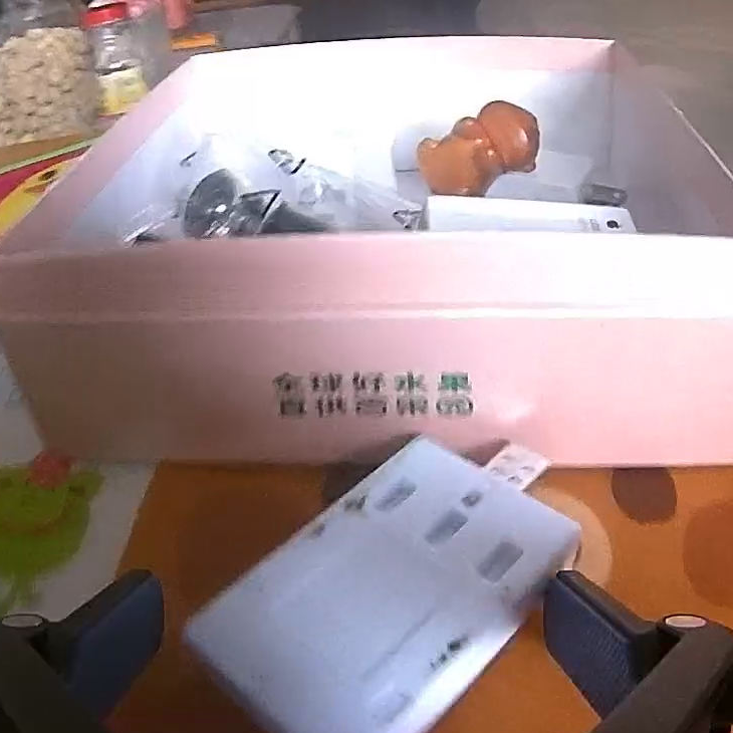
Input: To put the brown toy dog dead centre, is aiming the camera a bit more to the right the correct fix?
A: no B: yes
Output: B
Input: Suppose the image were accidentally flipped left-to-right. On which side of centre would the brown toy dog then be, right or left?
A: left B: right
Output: A
